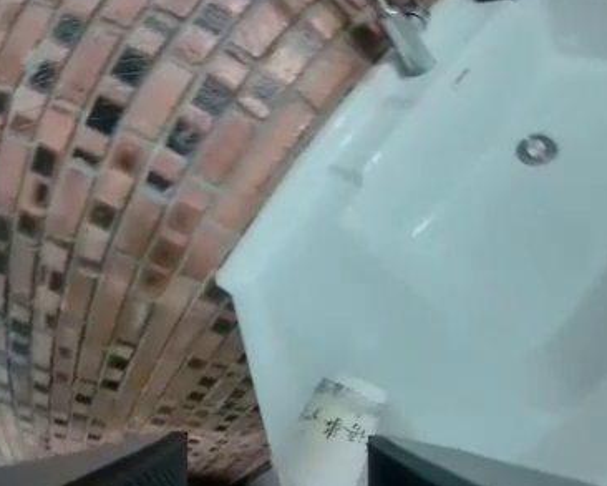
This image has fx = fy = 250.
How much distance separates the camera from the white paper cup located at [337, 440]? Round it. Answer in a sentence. The white paper cup located at [337, 440] is at a depth of 5 in.
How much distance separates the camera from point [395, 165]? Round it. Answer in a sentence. Point [395, 165] is at a depth of 14 in.
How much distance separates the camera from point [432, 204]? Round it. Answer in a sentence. Point [432, 204] is at a depth of 14 in.
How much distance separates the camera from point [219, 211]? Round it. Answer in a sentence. Point [219, 211] is at a depth of 17 in.
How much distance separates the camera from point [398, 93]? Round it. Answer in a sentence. Point [398, 93] is at a depth of 15 in.
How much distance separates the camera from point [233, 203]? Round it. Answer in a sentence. Point [233, 203] is at a depth of 17 in.
